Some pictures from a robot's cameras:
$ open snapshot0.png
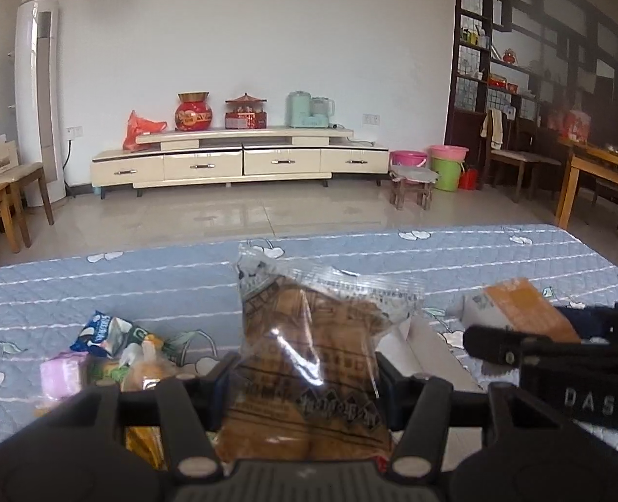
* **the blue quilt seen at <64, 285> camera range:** 50 centimeters
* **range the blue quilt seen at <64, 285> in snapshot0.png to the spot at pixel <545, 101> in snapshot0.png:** 438 centimeters
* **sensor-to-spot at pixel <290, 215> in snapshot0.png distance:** 237 centimeters
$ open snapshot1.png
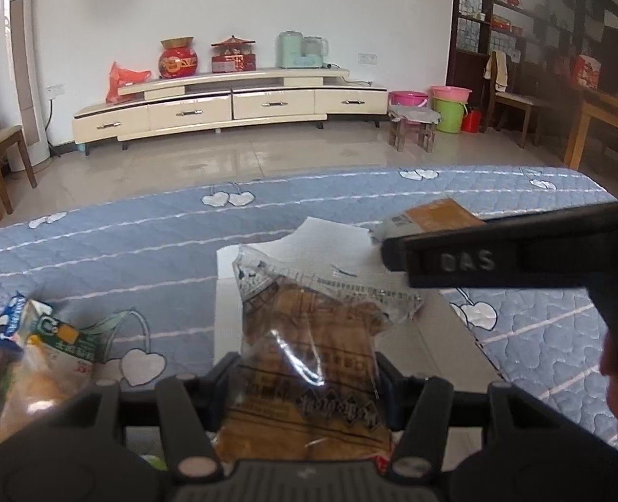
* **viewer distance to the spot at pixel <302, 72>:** 242 centimeters
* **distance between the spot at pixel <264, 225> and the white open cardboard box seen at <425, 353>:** 26 centimeters
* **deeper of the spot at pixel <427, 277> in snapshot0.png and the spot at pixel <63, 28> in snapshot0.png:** The spot at pixel <63, 28> in snapshot0.png
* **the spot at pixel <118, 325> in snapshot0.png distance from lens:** 38 centimeters
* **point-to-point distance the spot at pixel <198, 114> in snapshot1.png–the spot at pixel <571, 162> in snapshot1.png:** 260 centimeters
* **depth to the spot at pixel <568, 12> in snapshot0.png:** 275 centimeters
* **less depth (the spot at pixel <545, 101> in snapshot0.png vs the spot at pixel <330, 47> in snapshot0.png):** The spot at pixel <330, 47> in snapshot0.png
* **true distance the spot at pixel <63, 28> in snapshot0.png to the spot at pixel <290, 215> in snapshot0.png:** 246 centimeters
